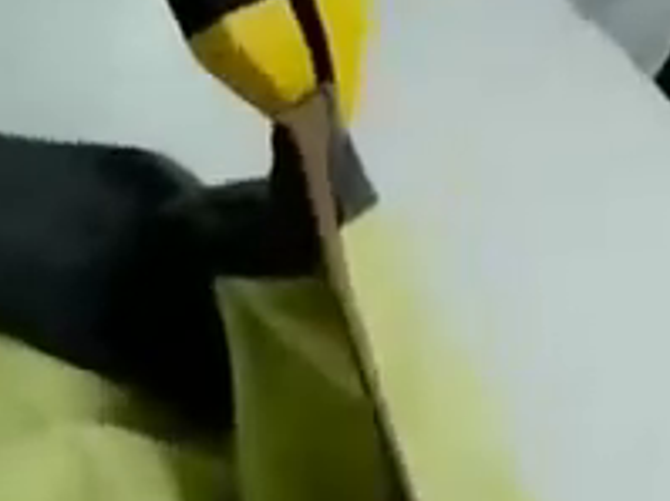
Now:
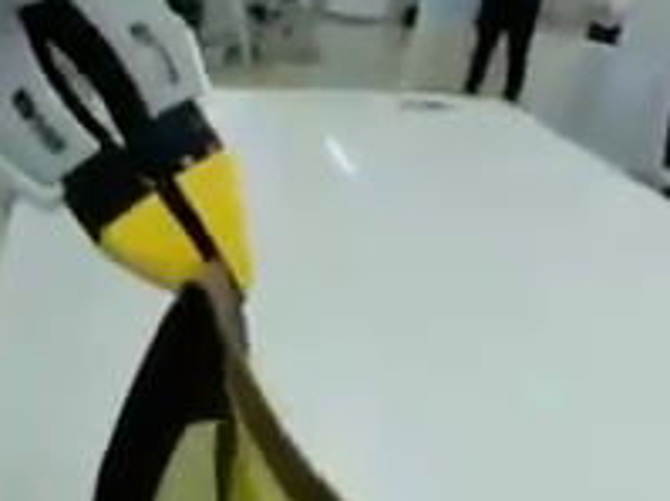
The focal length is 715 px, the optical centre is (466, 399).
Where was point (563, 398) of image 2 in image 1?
[559, 166]
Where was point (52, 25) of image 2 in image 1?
moved
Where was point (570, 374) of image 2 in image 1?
[567, 154]
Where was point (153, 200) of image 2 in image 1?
moved
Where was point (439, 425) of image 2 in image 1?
[420, 116]
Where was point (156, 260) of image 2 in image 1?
moved
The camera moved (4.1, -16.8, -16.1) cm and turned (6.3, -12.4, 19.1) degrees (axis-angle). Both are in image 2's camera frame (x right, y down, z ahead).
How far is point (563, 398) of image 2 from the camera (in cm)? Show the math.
Match in image 1: (559, 166)
Lens distortion: too large to triangulate
Depth by eye: about 73.3 cm
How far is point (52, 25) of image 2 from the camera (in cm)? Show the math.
Match in image 1: it moved, so can't triangulate
Depth by eye: about 18.4 cm
